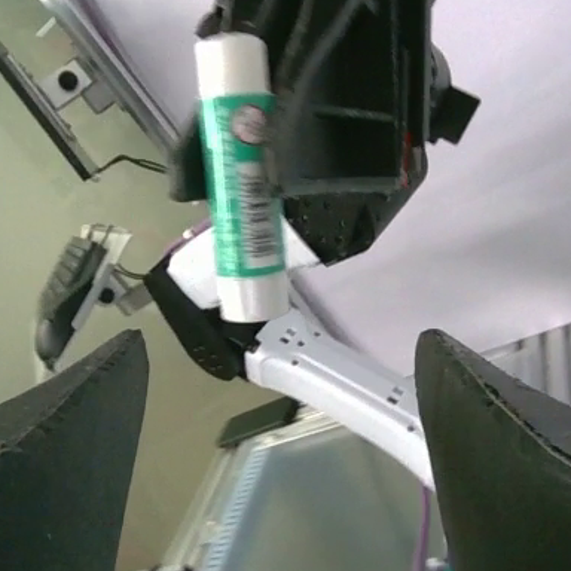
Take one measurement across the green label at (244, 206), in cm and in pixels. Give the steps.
True span ≈ 4.6 cm
Opposite edges: (235, 95), (250, 276)
Apparent span = √((250 − 235)² + (276 − 95)²) = 182 px
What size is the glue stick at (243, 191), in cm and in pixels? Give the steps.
True span ≈ 7.5 cm
Opposite edges: (230, 33), (255, 322)
Apparent span = √((255 − 230)² + (322 − 33)²) = 290 px
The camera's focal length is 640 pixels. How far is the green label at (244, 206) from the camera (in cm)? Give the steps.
Distance from the camera = focal length × true span ÷ apparent span = 640 × 4.6 ÷ 182 = 16.2 cm
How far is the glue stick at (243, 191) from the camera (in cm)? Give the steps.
Distance from the camera = focal length × true span ÷ apparent span = 640 × 7.5 ÷ 290 = 16.6 cm
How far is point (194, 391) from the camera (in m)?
1.23
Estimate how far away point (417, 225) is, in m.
0.75
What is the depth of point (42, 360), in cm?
68.2
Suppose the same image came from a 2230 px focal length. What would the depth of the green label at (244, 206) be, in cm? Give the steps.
Distance from the camera = focal length × true span ÷ apparent span = 2230 × 4.6 ÷ 182 = 56.4 cm
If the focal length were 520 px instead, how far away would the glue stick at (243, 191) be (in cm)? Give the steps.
Distance from the camera = focal length × true span ÷ apparent span = 520 × 7.5 ÷ 290 = 13.4 cm
